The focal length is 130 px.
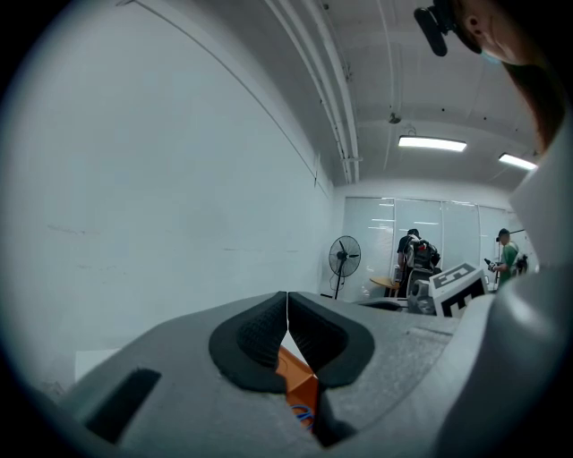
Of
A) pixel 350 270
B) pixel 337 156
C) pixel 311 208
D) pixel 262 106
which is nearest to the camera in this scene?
pixel 262 106

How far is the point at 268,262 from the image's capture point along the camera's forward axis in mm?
1022

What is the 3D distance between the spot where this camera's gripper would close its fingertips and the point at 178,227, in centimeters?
58.6

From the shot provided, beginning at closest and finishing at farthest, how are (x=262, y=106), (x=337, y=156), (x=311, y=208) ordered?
(x=262, y=106)
(x=311, y=208)
(x=337, y=156)

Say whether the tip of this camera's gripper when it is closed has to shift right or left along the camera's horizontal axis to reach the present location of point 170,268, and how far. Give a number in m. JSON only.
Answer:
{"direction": "left", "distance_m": 0.486}

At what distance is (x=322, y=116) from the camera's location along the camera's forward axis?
210.6 cm

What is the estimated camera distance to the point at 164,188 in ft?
1.330

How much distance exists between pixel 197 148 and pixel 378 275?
311.7cm

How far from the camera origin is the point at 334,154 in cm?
288.8

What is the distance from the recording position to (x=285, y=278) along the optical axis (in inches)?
49.79

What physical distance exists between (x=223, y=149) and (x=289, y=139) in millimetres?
829

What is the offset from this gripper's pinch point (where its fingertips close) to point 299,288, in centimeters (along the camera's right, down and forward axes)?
(14.0, 70.0, 148.4)

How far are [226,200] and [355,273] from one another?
269.7 centimetres

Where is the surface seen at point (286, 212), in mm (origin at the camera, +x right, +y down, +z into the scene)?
(-14, -144, 1225)

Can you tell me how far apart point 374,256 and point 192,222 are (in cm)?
290.1

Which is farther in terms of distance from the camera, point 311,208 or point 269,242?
point 311,208

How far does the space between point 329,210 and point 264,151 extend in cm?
209.8

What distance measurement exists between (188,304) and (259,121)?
1.201m

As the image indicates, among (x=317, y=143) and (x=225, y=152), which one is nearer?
(x=225, y=152)

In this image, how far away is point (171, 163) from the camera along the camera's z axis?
0.412 metres

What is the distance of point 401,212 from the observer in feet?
7.526

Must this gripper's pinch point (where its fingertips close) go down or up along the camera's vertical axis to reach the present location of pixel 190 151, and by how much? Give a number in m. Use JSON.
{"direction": "up", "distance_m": 0.392}

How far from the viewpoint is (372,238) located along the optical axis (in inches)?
97.39

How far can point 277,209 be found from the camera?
111.0cm

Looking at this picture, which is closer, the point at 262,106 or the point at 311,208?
the point at 262,106

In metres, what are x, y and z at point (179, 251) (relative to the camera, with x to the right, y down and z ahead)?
(-0.453, 0.100, 0.475)

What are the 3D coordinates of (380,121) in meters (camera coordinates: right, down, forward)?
(1.826, -2.098, 1.911)
